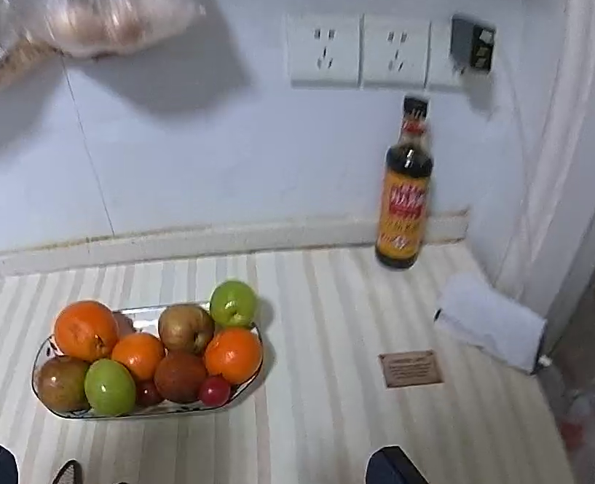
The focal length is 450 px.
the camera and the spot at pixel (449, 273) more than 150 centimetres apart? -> nope
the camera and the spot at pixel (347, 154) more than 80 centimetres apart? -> nope
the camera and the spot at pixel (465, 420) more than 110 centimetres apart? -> nope
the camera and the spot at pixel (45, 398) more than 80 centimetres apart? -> nope
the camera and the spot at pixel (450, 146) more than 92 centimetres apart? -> nope
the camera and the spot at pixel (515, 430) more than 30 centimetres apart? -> yep
